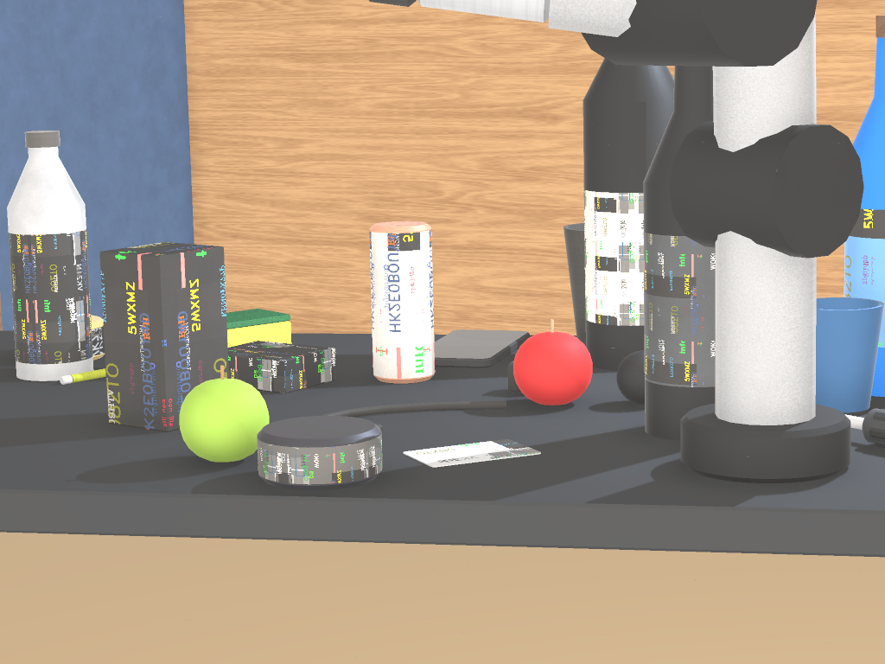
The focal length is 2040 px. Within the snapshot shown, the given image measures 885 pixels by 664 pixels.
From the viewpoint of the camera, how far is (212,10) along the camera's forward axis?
5.289 meters

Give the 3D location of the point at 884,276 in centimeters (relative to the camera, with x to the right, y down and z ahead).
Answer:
(35.0, -4.4, 161.3)

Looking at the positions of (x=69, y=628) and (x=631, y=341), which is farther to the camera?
(x=69, y=628)

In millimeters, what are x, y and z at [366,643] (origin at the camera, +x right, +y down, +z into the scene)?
(-116, 473, 3088)

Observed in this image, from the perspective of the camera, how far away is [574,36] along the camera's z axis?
478.3 cm

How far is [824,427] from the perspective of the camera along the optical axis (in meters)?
1.353

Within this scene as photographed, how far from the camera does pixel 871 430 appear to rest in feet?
4.725

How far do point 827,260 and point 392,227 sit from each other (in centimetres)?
298.2

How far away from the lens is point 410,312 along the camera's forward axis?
1.722 meters

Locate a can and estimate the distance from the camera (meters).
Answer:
(320, 452), 1.351 meters

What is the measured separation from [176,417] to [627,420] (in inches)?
13.60

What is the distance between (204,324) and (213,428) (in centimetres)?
17.7

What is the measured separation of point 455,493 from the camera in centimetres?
134.2

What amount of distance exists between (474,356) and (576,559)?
1.766 m

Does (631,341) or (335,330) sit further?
(335,330)

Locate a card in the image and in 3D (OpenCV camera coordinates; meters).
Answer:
(471, 453), at (0.021, 0.087, 1.455)

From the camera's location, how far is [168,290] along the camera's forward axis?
5.066 ft

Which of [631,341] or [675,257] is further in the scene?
[631,341]

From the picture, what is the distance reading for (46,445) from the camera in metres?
1.519
